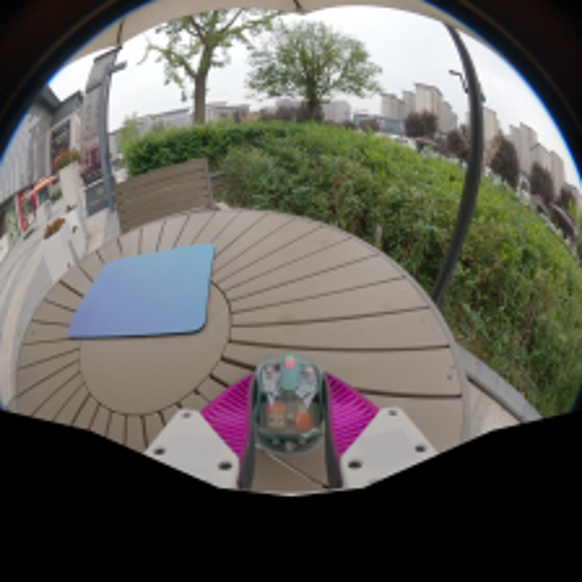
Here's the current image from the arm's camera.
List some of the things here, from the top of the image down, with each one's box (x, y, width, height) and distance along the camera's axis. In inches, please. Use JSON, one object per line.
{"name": "brown slatted chair", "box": [114, 158, 102, 76], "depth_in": 35.2}
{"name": "blue mouse pad", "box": [68, 244, 145, 94], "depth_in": 11.8}

